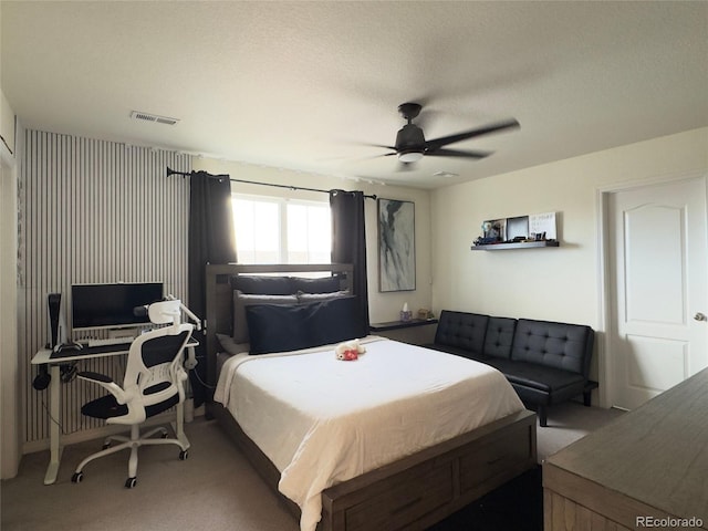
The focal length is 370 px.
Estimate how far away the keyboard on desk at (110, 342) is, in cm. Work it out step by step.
Opposite edges: (87, 343), (134, 339)
Real size ≈ 36.2 cm
Size in pixels = sqrt((134 - 87)^2 + (343 - 339)^2) = 47 px
Depth = focal length * real size / size in pixels = 370 * 36.2 / 47 = 285.0 cm
